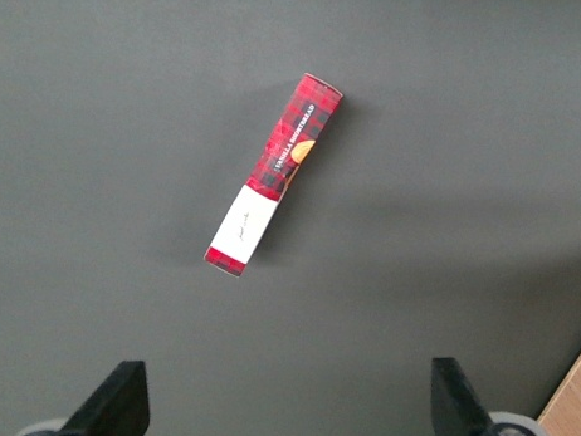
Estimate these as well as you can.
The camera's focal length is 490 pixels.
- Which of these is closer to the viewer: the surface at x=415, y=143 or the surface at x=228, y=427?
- the surface at x=415, y=143
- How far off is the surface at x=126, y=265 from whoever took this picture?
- 60.0cm
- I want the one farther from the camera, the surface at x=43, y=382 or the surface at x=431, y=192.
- the surface at x=43, y=382
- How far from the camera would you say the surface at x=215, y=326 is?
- 61.4cm
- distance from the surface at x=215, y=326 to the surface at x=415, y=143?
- 32.7cm
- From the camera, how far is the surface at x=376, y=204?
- 56.5cm
